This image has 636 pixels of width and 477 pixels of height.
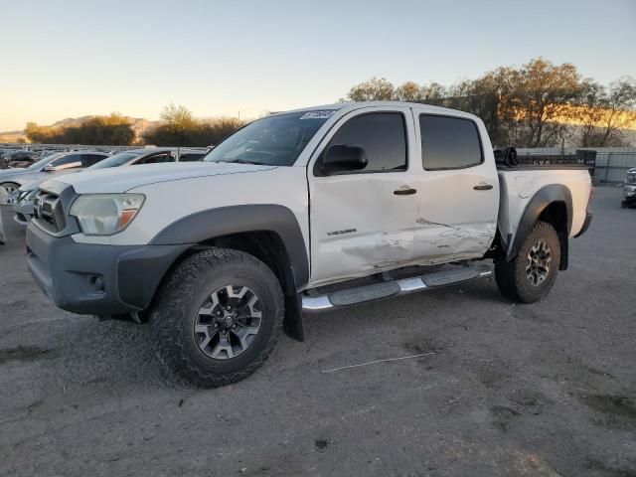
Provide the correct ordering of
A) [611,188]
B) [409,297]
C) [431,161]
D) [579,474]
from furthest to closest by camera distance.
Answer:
[611,188]
[409,297]
[431,161]
[579,474]

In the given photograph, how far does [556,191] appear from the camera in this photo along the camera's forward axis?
502 cm

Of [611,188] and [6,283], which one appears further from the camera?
[611,188]

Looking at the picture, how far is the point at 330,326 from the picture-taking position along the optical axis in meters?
4.42

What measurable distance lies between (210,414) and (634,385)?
289 cm

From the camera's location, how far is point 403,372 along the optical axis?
11.5 ft

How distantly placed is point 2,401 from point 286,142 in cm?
261

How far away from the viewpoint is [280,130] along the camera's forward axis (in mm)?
4066

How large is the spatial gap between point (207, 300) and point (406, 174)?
194 centimetres

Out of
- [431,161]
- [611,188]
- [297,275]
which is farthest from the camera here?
[611,188]

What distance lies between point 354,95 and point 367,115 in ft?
200

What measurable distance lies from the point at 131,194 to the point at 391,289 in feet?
7.16

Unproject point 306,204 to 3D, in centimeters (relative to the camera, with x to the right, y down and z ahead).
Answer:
(-8, -24, 341)

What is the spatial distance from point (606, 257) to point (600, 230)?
3.48 m

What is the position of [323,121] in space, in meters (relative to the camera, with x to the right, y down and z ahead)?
(0.04, -0.92, 3.78)

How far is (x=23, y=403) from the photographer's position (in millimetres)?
2977

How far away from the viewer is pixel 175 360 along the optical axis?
2988 mm

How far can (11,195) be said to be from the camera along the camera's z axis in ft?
35.3

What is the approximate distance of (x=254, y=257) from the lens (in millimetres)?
3336

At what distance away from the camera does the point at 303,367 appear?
3568mm

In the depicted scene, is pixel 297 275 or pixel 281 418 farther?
pixel 297 275

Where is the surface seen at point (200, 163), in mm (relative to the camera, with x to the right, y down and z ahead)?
(-945, -602, 3850)

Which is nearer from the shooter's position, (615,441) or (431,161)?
(615,441)
